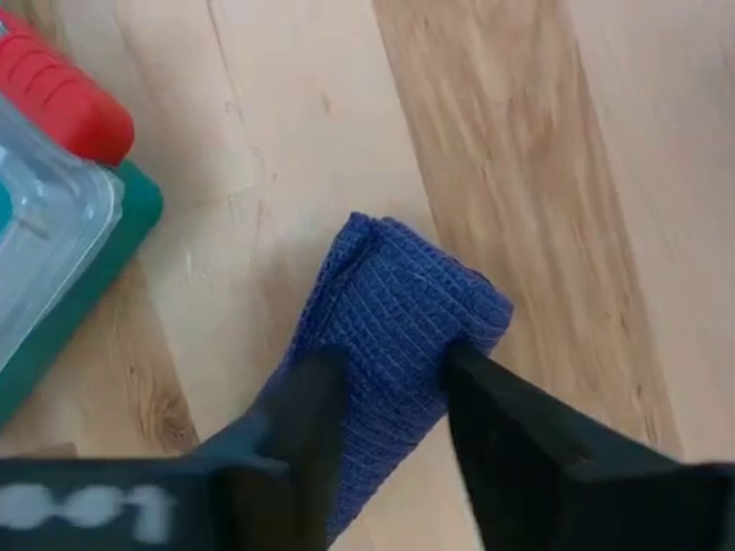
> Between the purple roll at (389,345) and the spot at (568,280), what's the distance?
5.7 centimetres
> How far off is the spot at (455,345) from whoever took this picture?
10.5 centimetres
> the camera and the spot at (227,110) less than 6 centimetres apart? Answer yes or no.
No
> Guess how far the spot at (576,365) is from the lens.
13.8 centimetres
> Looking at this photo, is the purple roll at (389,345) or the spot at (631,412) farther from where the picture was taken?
The spot at (631,412)
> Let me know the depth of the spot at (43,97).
10.1 centimetres
